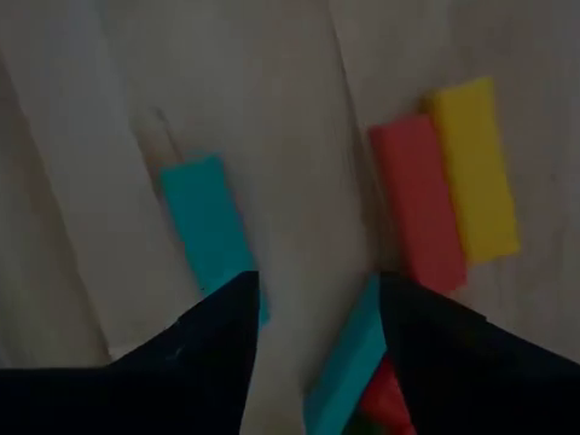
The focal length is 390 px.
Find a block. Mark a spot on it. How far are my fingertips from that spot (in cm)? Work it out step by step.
Where the fingertips would meet: at (323, 287), depth ≈ 10.9 cm
Block: at (463, 110), depth ≈ 15.7 cm
Ahead = object depth − fingertip depth = 15.7 − 10.9 = 4.8 cm
Right of the fingertips ≈ 6.1 cm
Down from the fingertips ≈ -6.3 cm
Distance = √(ahead² + right² + down²) = √(4.8² + 6.1² + (-6.3)²) = 10.0 cm
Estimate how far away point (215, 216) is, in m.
0.161
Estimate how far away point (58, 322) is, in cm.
18.3
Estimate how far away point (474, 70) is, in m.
0.167
